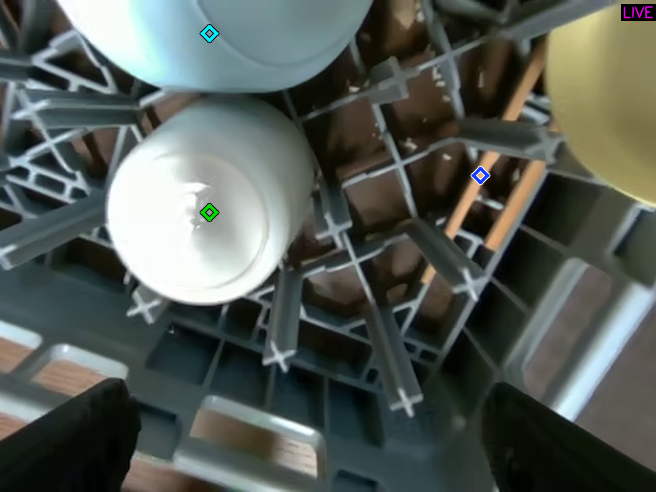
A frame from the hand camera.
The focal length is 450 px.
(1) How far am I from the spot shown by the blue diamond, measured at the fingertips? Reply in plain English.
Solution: 16.8 cm, roughly.
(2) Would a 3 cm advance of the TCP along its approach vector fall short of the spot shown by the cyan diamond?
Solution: Yes.
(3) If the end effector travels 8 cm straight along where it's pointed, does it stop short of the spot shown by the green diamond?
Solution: No.
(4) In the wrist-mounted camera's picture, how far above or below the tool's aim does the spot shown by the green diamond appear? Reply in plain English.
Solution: Approximately 2.3 cm up.
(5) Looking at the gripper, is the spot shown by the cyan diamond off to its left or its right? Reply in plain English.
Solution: Left for the spot shown by the cyan diamond.
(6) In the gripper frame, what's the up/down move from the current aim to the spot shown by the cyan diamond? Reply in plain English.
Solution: That's 7.1 cm up, gripper frame.
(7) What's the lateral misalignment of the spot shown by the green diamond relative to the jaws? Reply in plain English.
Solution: Around 2.9 cm to the left.
